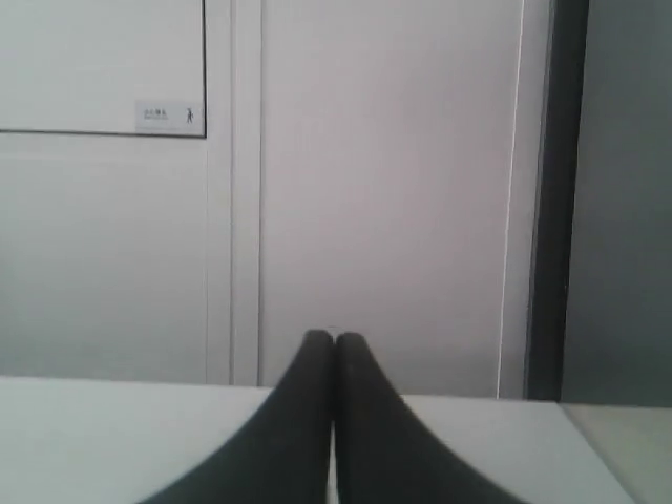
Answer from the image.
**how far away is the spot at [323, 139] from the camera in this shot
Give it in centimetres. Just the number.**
100.6

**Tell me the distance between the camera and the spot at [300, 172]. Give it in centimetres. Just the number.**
101.4

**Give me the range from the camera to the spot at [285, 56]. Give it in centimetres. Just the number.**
100.1

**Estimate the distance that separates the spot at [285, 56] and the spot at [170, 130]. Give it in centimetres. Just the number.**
27.2

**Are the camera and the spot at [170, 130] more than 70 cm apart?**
Yes.

